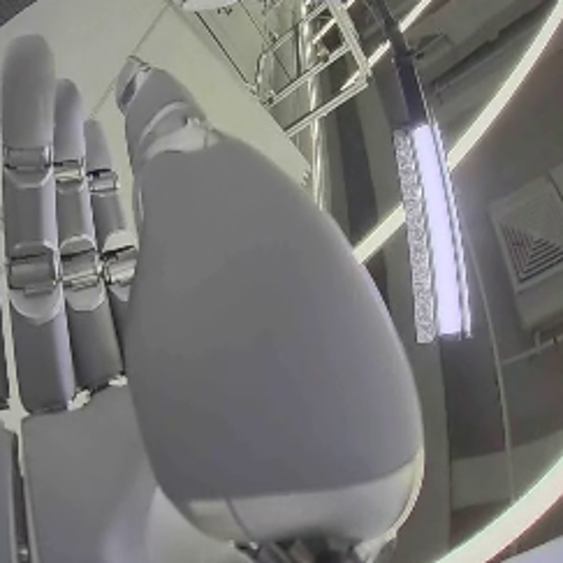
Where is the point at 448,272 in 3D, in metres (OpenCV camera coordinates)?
(0.331, -0.001, 0.601)

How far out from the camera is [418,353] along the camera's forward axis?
2219 mm

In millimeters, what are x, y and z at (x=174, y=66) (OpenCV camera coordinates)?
(-433, -743, 1152)

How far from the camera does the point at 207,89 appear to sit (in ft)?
4.19

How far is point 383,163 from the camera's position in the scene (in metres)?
2.71

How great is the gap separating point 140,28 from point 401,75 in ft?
3.42

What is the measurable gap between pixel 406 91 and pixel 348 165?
92.85 inches

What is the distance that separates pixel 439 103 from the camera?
108.20 inches

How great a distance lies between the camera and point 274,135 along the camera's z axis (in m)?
1.55

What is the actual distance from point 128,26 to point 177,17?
0.23m

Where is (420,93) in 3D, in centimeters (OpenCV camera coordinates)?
(33.5, -31.3, 64.4)

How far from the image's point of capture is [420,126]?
25.50 inches

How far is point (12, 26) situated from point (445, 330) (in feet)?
4.80

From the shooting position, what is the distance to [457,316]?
1.907 ft

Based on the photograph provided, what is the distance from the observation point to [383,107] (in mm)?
2847

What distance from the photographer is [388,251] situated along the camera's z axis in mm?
2591
